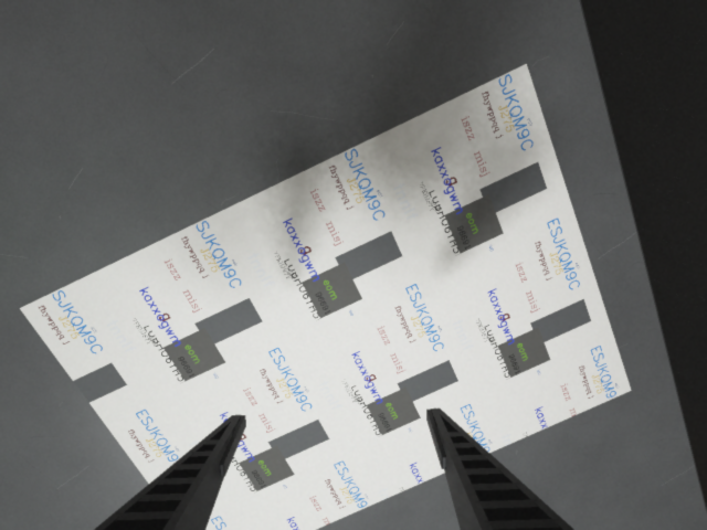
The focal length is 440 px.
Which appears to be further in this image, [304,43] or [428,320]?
[428,320]

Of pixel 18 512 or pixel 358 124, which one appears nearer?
pixel 358 124

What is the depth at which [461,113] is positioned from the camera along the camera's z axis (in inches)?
8.93

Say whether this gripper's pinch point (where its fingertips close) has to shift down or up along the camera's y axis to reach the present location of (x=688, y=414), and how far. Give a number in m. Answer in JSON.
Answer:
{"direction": "down", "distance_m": 0.341}

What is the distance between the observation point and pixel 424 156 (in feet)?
0.76

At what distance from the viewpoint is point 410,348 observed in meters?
0.26

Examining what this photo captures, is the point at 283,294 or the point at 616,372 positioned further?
the point at 616,372

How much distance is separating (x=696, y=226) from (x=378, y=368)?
66.2cm

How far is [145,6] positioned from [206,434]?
23.1 cm

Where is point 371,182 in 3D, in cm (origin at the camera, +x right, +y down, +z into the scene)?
(1.0, -4.4, 23.3)

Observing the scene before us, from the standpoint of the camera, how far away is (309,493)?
28.0cm

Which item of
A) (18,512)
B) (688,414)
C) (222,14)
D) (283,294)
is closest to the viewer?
(222,14)

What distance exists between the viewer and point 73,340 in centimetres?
24.3

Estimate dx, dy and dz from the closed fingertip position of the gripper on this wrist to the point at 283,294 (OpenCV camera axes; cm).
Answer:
(-3.2, -4.7, 6.2)

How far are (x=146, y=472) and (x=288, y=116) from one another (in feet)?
0.75

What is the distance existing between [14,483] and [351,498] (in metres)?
0.20

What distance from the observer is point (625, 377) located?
0.903 ft

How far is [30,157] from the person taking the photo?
8.57 inches

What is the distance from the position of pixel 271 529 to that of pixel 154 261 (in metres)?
0.19

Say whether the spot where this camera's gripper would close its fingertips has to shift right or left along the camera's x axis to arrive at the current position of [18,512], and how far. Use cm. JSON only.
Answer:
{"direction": "left", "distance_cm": 19.9}

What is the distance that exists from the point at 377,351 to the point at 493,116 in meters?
0.14

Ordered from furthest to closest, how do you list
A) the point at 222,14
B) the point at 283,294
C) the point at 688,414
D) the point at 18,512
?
the point at 688,414, the point at 18,512, the point at 283,294, the point at 222,14

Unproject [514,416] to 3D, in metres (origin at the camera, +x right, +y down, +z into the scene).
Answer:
(0.102, 0.096, 0.277)

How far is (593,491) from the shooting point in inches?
11.69

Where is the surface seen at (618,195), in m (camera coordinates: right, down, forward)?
(0.148, -0.039, 0.245)

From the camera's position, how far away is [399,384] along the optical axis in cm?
26.5

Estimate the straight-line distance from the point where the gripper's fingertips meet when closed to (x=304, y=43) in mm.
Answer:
175
